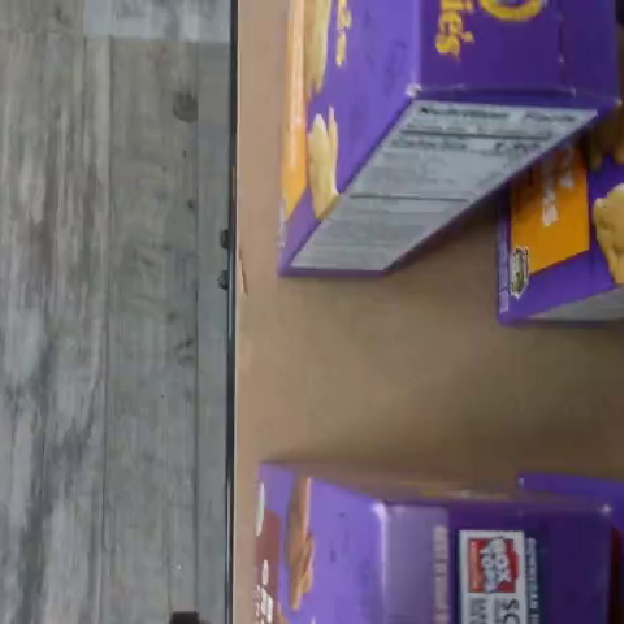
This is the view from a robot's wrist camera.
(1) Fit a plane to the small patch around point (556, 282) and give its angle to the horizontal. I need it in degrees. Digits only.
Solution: 85
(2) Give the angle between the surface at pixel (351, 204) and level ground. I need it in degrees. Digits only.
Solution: 90
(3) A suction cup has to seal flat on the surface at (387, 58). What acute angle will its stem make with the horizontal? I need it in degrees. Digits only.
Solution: 4
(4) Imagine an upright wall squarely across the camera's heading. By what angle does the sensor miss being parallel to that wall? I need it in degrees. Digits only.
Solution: 79
